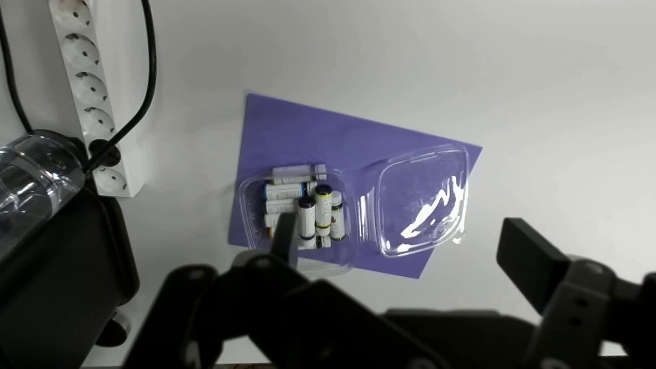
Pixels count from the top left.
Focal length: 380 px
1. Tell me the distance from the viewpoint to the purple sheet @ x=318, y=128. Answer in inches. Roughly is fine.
20 in.
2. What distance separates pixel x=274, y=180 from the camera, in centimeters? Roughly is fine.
52 cm.
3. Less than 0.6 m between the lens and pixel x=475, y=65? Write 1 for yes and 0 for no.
1
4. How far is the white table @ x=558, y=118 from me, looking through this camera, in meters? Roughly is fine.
0.50 m.
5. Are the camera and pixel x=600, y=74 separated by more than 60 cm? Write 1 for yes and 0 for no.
0
